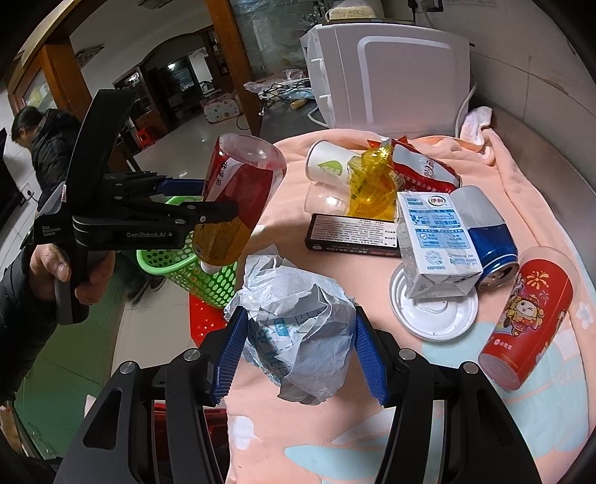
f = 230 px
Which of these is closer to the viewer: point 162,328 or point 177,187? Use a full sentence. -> Between point 177,187 and point 162,328, the nearer to the camera turns out to be point 177,187.
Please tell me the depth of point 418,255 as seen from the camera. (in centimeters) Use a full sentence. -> The range from the camera to point 418,255 is 16.7 cm.
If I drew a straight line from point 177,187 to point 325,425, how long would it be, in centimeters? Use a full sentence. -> Point 325,425 lies at a distance from point 177,187 of about 26.8 cm.
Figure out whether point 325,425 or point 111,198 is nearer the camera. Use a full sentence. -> Between point 111,198 and point 325,425, the one closer to the camera is point 111,198.
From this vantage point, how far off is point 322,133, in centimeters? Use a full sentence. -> The range from the camera to point 322,133 is 36.7 cm.
